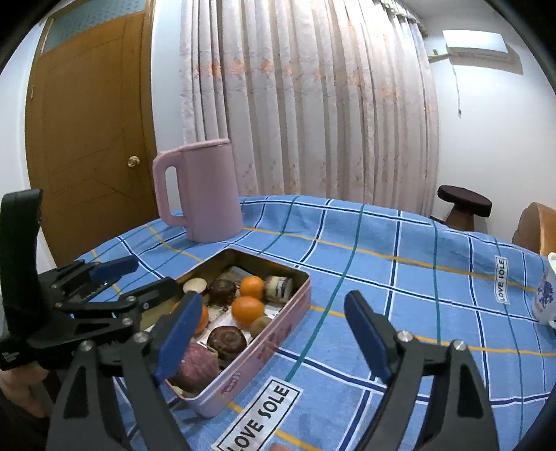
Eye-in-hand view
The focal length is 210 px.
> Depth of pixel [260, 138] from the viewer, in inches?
The camera is 41.0 in from pixel [260, 138].
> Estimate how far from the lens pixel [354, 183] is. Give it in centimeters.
Looks like 133.2 cm.
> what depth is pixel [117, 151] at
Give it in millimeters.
It's roughly 776 mm from the lens.
